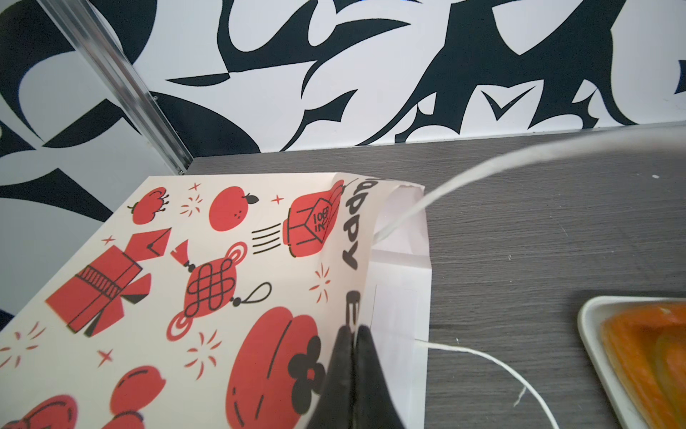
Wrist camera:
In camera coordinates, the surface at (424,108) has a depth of 41.4 cm.
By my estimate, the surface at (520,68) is 37.0 cm from the camera.
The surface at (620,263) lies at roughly 25.9 cm from the camera.
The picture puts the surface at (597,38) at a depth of 34.3 cm.
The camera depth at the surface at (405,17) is 32.7 cm.
